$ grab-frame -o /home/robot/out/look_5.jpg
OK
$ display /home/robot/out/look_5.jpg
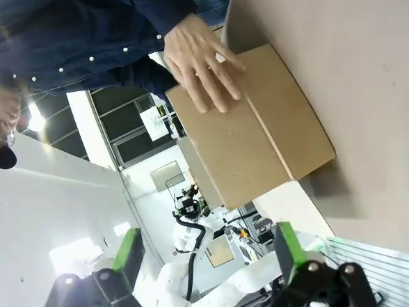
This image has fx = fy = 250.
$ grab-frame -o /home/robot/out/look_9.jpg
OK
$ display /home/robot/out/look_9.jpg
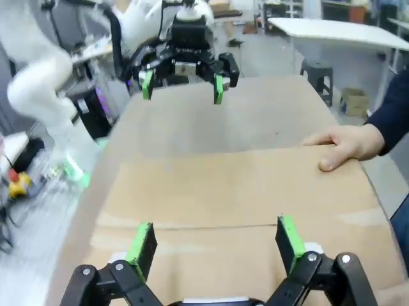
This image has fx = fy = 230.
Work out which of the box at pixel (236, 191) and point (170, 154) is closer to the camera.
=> box at pixel (236, 191)
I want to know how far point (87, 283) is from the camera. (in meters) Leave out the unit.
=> 0.08
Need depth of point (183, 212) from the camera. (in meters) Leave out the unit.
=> 0.26
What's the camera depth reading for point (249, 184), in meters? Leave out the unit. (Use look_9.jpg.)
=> 0.27
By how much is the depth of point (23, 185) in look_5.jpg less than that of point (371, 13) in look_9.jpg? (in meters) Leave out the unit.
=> 0.42
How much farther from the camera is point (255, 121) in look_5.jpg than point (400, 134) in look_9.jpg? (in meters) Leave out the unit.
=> 0.15
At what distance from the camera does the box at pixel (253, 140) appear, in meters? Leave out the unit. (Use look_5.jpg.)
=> 0.41
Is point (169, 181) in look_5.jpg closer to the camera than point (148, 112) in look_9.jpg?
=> no
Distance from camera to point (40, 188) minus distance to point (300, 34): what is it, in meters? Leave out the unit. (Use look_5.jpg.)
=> 2.33
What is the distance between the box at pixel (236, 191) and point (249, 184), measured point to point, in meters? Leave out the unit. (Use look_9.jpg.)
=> 0.02
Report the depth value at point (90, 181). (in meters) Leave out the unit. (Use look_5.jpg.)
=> 4.27
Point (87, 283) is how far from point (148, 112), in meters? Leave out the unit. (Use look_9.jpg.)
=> 0.60
